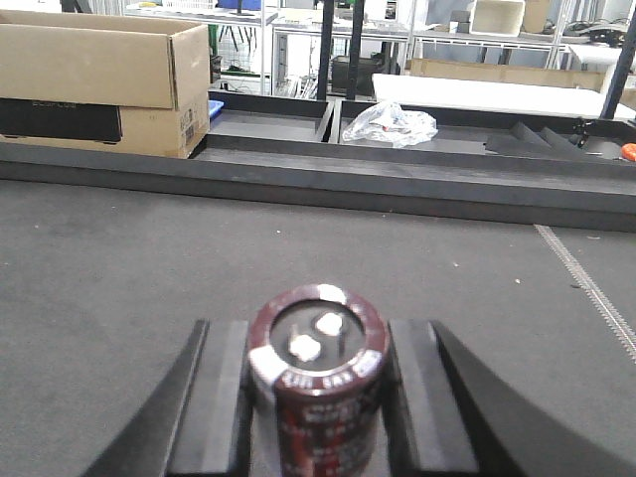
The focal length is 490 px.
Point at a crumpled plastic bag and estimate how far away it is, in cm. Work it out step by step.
Location: (389, 123)
Opposite edges: (353, 119), (437, 130)
Size in pixels = √((437 - 353)² + (130 - 119)²) = 85 px
True size ≈ 28.2 cm
Depth = focal length × true size / size in pixels = 490 × 28.2 / 85 = 162.6 cm
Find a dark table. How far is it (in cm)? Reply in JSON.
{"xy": [119, 268], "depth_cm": 72.9}
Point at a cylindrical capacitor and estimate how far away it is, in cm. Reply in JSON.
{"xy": [321, 393], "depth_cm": 9.1}
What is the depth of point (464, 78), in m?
3.215
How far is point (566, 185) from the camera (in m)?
1.115
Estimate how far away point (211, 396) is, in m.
0.088
